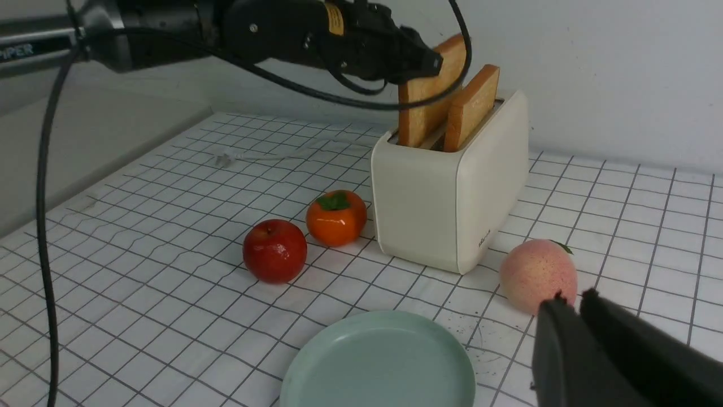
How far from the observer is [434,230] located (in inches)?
22.79

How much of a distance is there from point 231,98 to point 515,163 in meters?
0.806

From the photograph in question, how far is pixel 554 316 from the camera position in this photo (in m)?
0.099

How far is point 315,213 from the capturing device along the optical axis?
0.689m

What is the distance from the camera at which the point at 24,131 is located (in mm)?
1246

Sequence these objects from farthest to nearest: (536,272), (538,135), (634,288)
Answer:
1. (538,135)
2. (634,288)
3. (536,272)

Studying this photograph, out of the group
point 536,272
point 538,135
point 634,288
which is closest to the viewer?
point 536,272

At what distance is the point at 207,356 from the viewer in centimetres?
57.6

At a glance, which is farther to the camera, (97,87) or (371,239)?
(97,87)

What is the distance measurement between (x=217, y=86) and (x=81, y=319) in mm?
720

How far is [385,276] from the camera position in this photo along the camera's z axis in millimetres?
642

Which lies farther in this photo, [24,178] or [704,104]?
[24,178]

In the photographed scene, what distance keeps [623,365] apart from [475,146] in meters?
0.475

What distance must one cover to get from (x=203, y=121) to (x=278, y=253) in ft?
2.316

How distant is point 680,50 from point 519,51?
21.4 cm

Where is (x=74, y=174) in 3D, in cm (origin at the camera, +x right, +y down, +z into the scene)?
(-58.4, -7.5, 100.9)

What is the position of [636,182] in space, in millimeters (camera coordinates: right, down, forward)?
(373, -42, 727)

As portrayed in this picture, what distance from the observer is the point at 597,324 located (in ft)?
0.316

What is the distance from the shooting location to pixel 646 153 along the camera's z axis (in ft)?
2.514

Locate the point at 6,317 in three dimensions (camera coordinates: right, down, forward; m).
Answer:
(-0.493, 0.142, 0.690)

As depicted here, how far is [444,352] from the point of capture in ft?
1.710

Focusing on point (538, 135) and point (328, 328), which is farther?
point (538, 135)

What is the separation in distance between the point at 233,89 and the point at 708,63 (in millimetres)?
942
